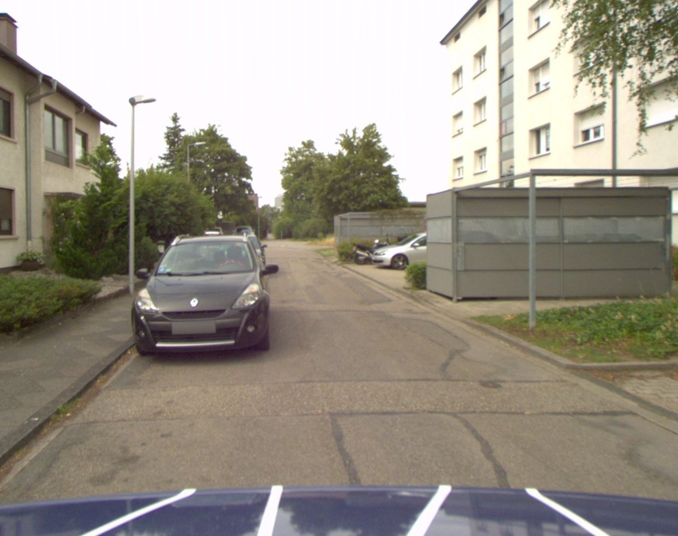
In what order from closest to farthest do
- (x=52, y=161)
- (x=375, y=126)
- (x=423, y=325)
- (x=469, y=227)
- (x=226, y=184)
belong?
(x=423, y=325)
(x=469, y=227)
(x=52, y=161)
(x=375, y=126)
(x=226, y=184)

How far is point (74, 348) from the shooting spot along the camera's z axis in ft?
21.5

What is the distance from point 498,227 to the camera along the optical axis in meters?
10.4

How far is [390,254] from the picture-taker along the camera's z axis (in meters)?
20.0

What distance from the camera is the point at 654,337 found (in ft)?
21.7

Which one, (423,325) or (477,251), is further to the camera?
(477,251)

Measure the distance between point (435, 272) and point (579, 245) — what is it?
9.32ft

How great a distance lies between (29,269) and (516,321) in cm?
1248

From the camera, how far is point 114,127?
66.6 ft

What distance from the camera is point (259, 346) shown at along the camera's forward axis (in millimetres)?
5767

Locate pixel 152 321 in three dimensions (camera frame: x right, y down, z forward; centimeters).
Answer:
(-212, 60, 540)

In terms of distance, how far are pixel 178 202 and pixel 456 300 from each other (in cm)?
1706

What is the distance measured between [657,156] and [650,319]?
442 inches

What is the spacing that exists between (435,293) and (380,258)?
29.0ft

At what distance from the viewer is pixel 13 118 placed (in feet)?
42.6

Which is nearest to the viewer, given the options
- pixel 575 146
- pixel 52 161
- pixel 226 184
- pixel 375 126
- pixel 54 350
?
pixel 54 350

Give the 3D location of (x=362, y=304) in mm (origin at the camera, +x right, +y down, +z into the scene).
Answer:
(441, 789, 11180)

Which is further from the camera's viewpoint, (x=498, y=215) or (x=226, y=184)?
(x=226, y=184)

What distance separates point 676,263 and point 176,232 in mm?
19592

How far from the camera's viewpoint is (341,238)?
85.5 feet

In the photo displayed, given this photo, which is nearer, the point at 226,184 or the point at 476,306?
the point at 476,306

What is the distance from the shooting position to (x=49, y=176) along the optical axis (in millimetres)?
14388

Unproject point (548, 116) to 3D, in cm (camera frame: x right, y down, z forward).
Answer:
(876, -649, 2216)
